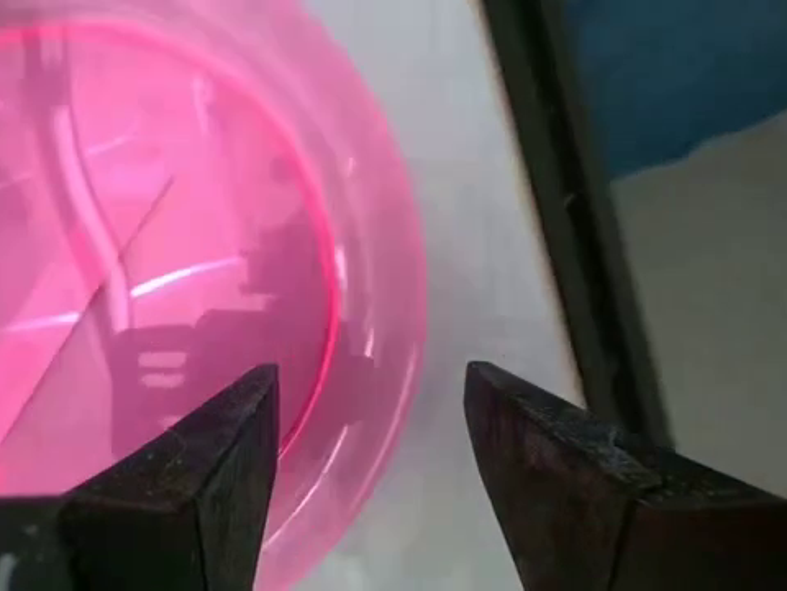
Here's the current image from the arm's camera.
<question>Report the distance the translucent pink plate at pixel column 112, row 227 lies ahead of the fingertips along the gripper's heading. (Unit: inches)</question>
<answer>0.8 inches</answer>
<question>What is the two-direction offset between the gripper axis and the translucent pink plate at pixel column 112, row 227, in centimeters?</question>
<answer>5.7 centimeters left / 3.1 centimeters up</answer>
